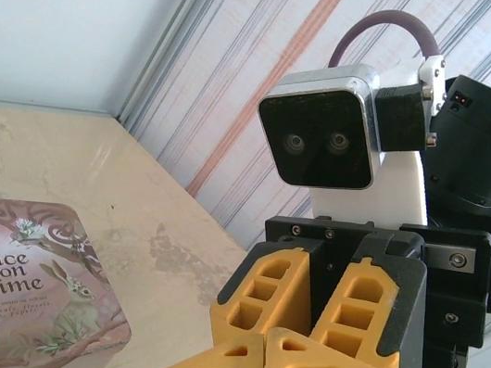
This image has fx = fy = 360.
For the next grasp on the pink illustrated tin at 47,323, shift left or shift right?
Left, as far as I can tell.
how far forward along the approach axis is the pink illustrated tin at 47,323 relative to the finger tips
5.8 in more.
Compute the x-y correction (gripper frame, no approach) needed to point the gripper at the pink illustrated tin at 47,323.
It's 6.7 in left and 5.2 in down.
